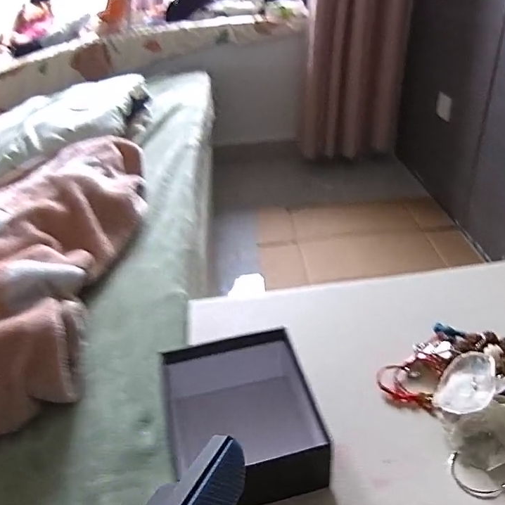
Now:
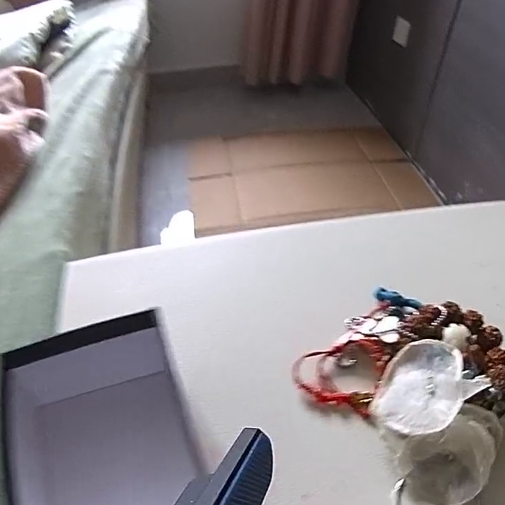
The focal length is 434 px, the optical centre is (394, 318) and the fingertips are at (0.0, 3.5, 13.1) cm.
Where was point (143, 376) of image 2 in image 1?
[265, 380]
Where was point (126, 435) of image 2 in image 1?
[253, 419]
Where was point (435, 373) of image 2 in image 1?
[477, 375]
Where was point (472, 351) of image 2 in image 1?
[504, 362]
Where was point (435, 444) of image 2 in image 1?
[478, 423]
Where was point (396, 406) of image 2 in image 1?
[450, 398]
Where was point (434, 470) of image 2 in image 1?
[478, 444]
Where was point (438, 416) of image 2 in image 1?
[479, 402]
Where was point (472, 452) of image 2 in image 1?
[504, 427]
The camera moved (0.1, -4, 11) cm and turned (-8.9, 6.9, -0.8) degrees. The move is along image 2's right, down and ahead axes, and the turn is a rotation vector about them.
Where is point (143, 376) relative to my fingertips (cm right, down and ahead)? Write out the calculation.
In image 1: (265, 380)
Lens distortion: too large to triangulate
Depth by eye ≈ 23.4 cm
Right of the camera ≈ -15.5 cm
Down from the camera ≈ 3.6 cm
From the fingertips = (right, down, depth) - fingertips = (-15.5, 3.6, 23.4) - (0.0, 3.5, 13.1) = (-15.5, 0.1, 10.3) cm
Would closing now pinch that exact spot? no
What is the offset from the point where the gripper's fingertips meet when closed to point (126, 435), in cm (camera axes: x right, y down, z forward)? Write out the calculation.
In image 1: (253, 419)
Lens distortion: too large to triangulate
Depth by eye ≈ 20.8 cm
Right of the camera ≈ -15.3 cm
Down from the camera ≈ 6.7 cm
From the fingertips = (right, down, depth) - fingertips = (-15.3, 6.7, 20.8) - (0.0, 3.5, 13.1) = (-15.3, 3.2, 7.7) cm
Would closing now pinch that exact spot? no
